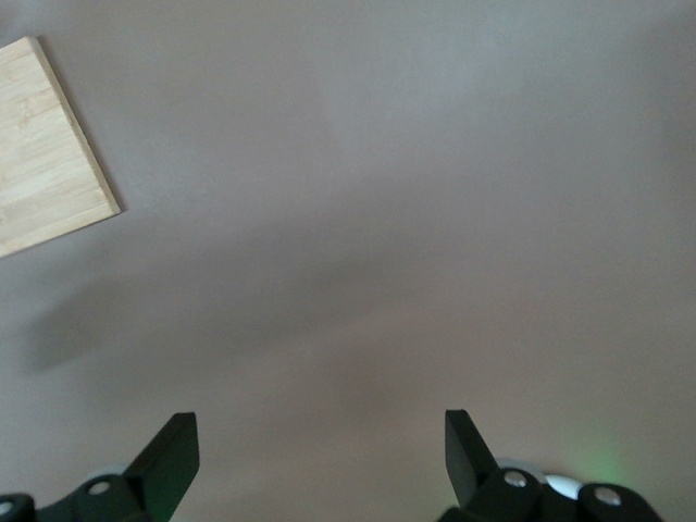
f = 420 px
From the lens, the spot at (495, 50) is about 47.5 centimetres away.
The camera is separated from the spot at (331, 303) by 59.5 centimetres.
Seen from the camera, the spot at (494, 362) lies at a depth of 59.0 centimetres.
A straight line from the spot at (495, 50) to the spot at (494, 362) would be 40.1 centimetres long.
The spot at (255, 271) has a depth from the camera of 59.5 centimetres.
